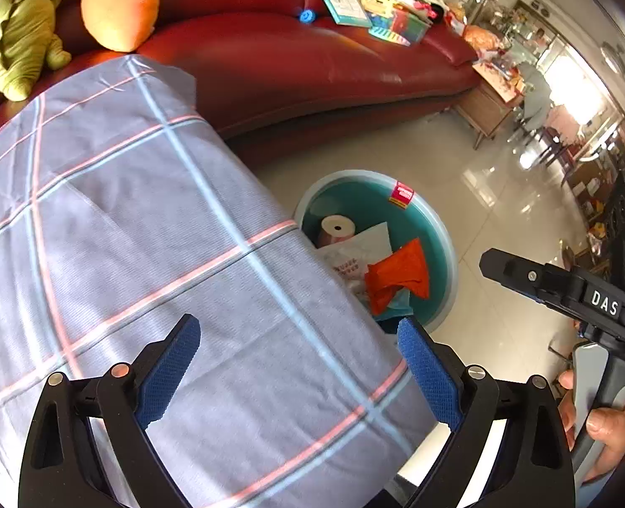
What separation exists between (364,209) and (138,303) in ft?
1.119

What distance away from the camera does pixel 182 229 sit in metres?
0.176

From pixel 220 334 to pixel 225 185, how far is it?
121mm

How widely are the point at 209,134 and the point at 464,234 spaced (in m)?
1.120

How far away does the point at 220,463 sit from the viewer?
0.119 m

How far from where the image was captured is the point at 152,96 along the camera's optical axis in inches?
8.78

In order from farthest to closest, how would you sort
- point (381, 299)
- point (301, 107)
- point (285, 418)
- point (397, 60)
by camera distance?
point (397, 60)
point (301, 107)
point (381, 299)
point (285, 418)

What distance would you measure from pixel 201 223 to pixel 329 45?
2.173 feet

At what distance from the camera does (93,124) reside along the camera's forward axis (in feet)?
0.609

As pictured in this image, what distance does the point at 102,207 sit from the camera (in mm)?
159

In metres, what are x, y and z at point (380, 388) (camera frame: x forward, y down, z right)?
(0.171, 0.101, 0.053)

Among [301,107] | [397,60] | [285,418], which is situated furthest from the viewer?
[397,60]

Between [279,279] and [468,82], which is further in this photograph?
[468,82]

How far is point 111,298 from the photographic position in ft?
0.456

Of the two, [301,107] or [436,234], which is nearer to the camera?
[436,234]

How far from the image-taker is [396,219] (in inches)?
15.58

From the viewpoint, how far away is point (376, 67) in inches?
24.01

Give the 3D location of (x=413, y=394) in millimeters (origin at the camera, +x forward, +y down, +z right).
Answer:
(175, 114, 83)

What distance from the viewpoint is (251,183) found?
0.694 feet

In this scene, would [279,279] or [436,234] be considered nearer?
[279,279]

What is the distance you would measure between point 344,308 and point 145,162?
0.701 feet

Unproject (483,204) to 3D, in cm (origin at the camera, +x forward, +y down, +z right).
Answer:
(118.5, -26.9, 95.6)

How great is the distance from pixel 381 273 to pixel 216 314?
22.8 centimetres
